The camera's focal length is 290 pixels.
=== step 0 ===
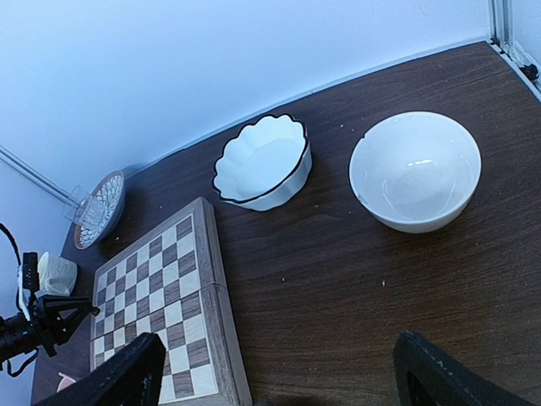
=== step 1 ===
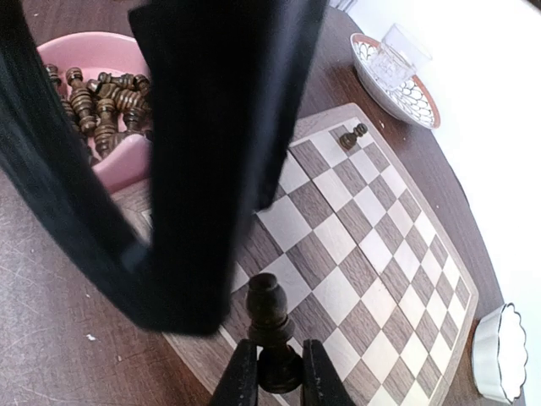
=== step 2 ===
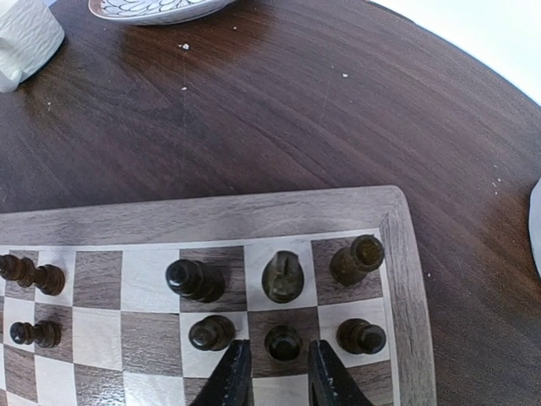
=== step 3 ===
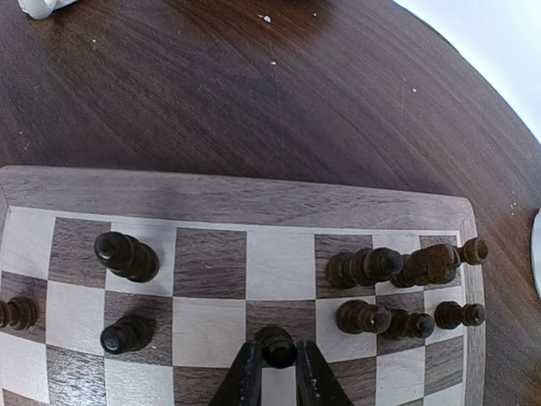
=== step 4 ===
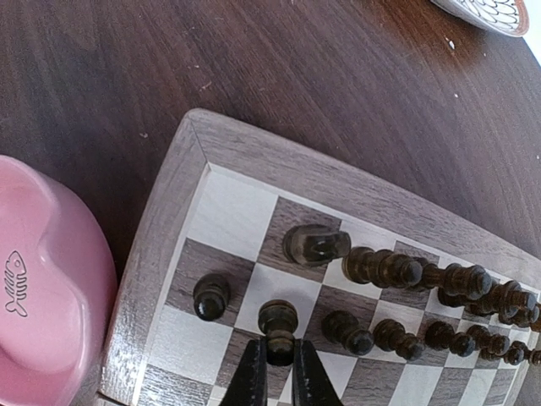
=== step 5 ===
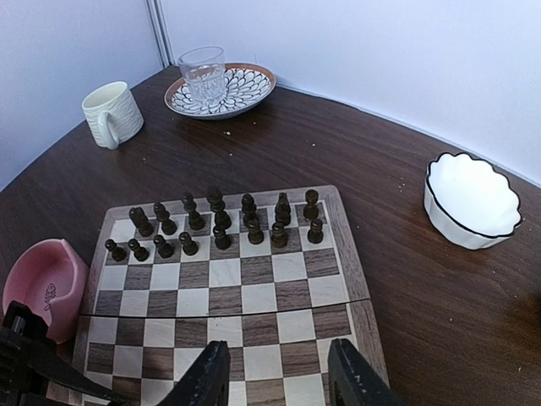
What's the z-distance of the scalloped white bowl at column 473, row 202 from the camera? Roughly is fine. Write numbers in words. Thirty-two centimetres.
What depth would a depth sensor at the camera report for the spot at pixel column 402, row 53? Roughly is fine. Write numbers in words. Thirty-nine centimetres.
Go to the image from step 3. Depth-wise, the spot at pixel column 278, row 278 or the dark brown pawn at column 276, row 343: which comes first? The dark brown pawn at column 276, row 343.
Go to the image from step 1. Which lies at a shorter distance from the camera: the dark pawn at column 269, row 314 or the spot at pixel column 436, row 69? The dark pawn at column 269, row 314.
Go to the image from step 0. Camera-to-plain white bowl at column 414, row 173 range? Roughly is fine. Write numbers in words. Twenty-six centimetres.
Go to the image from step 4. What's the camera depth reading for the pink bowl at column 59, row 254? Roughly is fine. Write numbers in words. Eight centimetres.
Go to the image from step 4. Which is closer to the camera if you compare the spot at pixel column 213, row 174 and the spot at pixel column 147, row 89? The spot at pixel column 213, row 174.
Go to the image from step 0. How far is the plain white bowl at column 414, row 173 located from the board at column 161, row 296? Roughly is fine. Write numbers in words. Thirty-four centimetres.
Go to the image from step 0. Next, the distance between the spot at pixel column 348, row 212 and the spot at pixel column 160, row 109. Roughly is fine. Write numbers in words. Forty-two centimetres.
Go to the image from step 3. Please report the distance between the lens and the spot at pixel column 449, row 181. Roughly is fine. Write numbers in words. Nineteen centimetres.
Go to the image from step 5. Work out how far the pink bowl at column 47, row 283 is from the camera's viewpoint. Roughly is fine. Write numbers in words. Twenty-seven centimetres.
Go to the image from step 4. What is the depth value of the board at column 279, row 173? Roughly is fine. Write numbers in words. Twelve centimetres.
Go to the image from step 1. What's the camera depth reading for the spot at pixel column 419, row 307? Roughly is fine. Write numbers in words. Twenty-two centimetres.
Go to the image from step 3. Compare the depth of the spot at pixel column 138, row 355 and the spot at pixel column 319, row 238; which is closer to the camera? The spot at pixel column 138, row 355.
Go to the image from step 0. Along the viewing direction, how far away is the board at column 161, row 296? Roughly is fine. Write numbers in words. Thirty-four centimetres.
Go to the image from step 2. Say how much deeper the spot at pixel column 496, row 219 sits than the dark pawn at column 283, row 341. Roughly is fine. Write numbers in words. Six centimetres.
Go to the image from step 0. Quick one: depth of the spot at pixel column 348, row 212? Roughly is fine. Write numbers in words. Thirty centimetres.
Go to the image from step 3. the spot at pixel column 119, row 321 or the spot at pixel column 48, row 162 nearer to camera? The spot at pixel column 119, row 321.
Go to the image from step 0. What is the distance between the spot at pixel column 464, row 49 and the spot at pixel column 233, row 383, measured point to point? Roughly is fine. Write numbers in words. Fifty-three centimetres.
